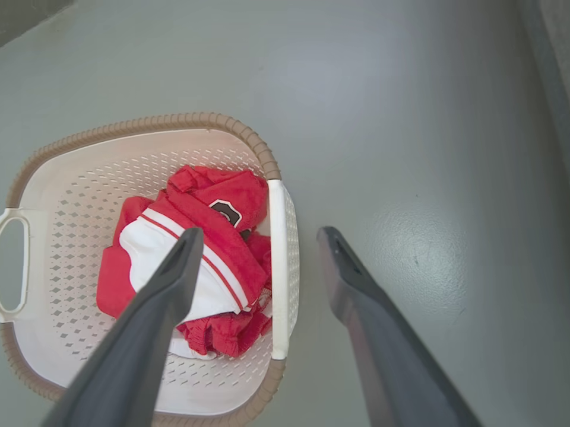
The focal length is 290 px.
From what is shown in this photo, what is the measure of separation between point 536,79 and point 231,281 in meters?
0.263

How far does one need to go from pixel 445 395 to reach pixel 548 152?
9.57 inches

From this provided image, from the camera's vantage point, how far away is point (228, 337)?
0.682 feet

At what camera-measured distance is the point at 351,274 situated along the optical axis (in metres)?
0.087

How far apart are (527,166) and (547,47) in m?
0.083

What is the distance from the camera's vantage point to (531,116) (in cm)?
22.8

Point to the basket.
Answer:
(66, 237)

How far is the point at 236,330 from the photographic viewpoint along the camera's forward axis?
210 mm

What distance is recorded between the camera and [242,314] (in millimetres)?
216

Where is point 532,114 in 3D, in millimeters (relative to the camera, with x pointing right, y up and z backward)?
(181, 73, -227)

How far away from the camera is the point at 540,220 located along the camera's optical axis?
229 mm

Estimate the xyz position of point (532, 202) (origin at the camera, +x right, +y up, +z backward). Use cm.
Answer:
(18.4, 0.8, -23.2)

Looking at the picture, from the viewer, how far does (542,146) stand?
224 mm

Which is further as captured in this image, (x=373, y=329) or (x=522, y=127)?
(x=522, y=127)

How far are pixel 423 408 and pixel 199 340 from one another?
7.67 inches

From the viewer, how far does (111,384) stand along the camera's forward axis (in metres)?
0.053
